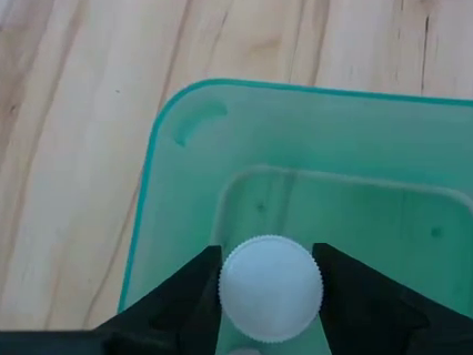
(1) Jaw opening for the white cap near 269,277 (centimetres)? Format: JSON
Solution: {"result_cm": 2.6}
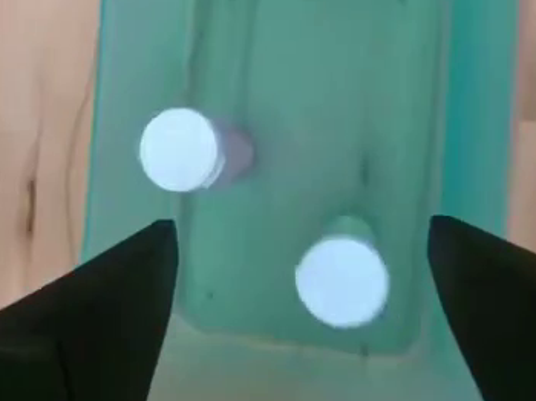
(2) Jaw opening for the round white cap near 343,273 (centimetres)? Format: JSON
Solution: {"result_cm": 2.8}
